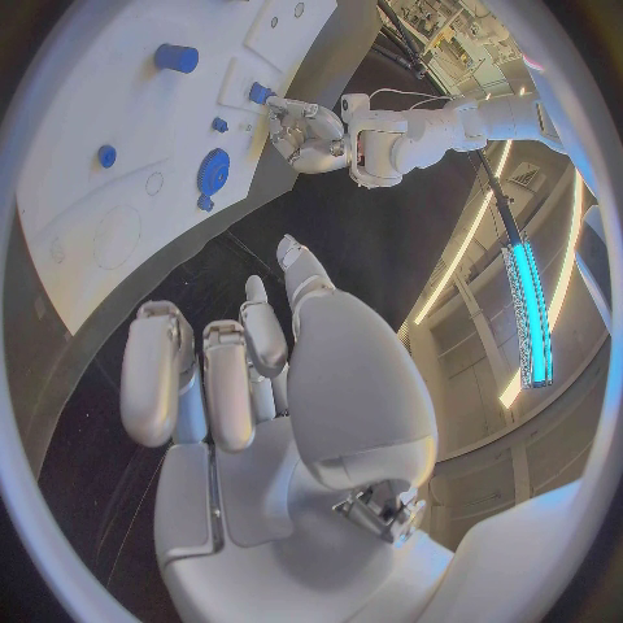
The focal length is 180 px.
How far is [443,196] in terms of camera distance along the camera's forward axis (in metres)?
0.886

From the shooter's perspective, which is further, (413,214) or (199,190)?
(413,214)

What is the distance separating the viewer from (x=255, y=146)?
274 millimetres

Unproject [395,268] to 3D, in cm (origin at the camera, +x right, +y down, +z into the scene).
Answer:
(60.0, -23.2, 107.6)

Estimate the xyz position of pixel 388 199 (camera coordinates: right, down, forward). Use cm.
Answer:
(49.7, -53.9, 90.3)

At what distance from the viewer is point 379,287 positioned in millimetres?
1132

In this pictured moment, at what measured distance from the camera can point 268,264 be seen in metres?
0.866

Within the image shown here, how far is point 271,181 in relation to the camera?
1.532ft

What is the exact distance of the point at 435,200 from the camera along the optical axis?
0.896 m

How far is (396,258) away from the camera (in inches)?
41.43

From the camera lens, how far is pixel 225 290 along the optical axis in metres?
0.701

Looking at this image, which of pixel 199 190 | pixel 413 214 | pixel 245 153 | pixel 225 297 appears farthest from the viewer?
pixel 413 214

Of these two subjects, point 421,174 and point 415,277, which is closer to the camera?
point 421,174

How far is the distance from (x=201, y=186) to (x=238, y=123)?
9.6 centimetres

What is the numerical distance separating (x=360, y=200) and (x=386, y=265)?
1.249ft

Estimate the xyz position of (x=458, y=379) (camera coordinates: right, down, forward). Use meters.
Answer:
(2.369, 0.851, 2.022)

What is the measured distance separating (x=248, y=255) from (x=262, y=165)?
0.463 metres

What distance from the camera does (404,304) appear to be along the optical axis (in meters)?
1.184

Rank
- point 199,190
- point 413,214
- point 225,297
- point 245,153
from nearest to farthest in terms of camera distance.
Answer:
point 199,190, point 245,153, point 225,297, point 413,214

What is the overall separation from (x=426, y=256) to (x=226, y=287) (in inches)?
49.60

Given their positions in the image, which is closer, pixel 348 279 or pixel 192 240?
pixel 192 240

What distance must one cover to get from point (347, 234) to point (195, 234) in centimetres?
88.3

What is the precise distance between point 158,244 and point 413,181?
1233mm
